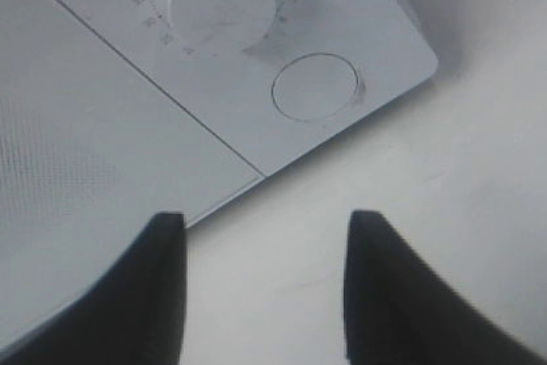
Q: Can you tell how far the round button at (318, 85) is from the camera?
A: ~26.5 cm
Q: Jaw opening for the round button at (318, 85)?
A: ~3.5 cm
